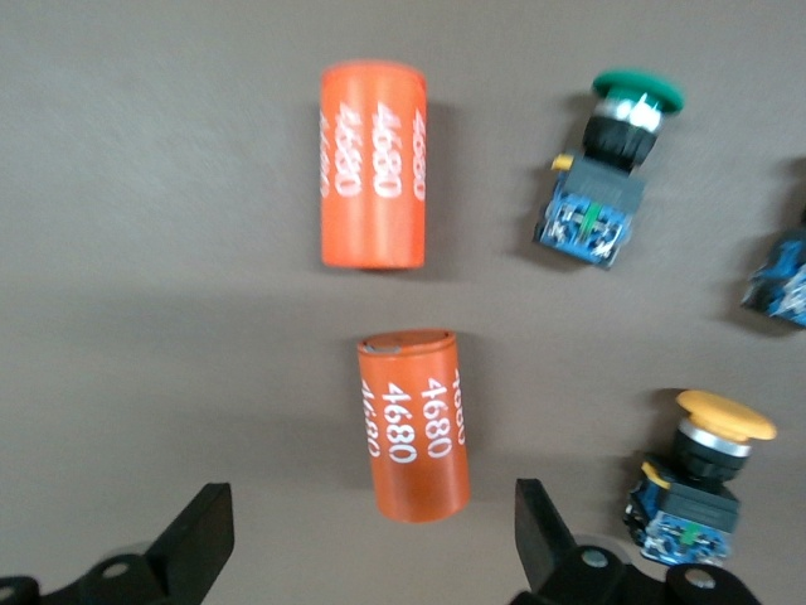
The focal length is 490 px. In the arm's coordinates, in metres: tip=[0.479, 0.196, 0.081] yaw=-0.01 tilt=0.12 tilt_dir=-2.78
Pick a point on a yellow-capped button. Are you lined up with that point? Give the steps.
Yellow-capped button: at (698, 472)
Spot straight below the gripper: (395, 436)
Offset right in the image ~ 0.133 m
Offset up in the image ~ -0.019 m
Image right, in the arm's axes = (cos(yaw), sin(yaw)) = (cos(-0.01), sin(-0.01)) = (1.000, -0.010)
Image up, in the arm's axes = (-sin(yaw), cos(yaw)) = (0.010, 1.000)
Move = offset right * image right + offset up * image up = 0.133 * (1.000, -0.010) + (-0.019) * (0.010, 1.000) = (0.133, -0.020) m
Goal = tip + move = (0.479, 0.196) + (0.133, -0.020) = (0.612, 0.176) m
Distance to move = sqrt(0.133**2 + (-0.020)**2) = 0.134 m
Lined up (within 0.02 m)? 0.134 >= 0.02, so no
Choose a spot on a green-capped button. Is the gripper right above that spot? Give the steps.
Green-capped button: at (610, 163)
Spot straight below the gripper: (395, 436)
Offset right in the image ~ 0.091 m
Offset up in the image ~ 0.116 m
Image right, in the arm's axes = (cos(yaw), sin(yaw)) = (cos(-0.01), sin(-0.01)) = (1.000, -0.010)
Image up, in the arm's axes = (-sin(yaw), cos(yaw)) = (0.010, 1.000)
Move = offset right * image right + offset up * image up = 0.091 * (1.000, -0.010) + 0.116 * (0.010, 1.000) = (0.092, 0.115) m
Goal = tip + move = (0.479, 0.196) + (0.092, 0.115) = (0.571, 0.311) m
Distance to move = sqrt(0.092**2 + 0.115**2) = 0.147 m
Lined up (within 0.02 m)? 0.147 >= 0.02, so no
